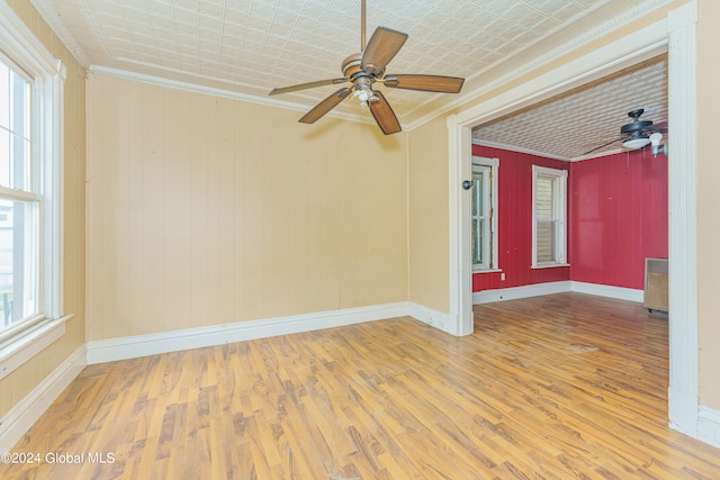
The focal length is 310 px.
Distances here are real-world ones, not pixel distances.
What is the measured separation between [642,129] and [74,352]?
21.1 ft

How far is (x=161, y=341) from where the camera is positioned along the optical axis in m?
3.04

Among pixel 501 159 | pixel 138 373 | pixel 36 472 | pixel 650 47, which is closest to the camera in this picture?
pixel 36 472

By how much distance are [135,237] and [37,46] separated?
5.11 feet

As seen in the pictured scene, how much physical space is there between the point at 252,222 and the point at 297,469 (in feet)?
8.16

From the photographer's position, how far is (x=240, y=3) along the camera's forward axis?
204 centimetres

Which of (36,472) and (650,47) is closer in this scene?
(36,472)

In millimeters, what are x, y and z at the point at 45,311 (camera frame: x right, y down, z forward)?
(-2274, 521, 2236)

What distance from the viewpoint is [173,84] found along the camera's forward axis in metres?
3.07

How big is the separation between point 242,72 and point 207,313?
2418 mm

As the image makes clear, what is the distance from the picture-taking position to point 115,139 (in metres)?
2.89

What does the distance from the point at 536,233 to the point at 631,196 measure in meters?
1.56

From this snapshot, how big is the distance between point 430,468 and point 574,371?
1.83 meters

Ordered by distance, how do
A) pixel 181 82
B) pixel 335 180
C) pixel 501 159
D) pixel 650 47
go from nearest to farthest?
1. pixel 650 47
2. pixel 181 82
3. pixel 335 180
4. pixel 501 159

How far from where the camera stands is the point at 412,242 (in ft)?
14.2

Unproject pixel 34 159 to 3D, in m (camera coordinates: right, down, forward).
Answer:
(-2.28, -0.57, 2.17)

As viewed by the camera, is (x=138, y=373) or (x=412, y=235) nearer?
(x=138, y=373)

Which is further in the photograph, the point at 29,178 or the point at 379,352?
the point at 379,352

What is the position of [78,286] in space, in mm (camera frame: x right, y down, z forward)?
(-2394, 392, 2627)

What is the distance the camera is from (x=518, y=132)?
4633mm

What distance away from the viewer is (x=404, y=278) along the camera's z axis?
438 centimetres

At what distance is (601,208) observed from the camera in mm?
5727

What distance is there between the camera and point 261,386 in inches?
94.7
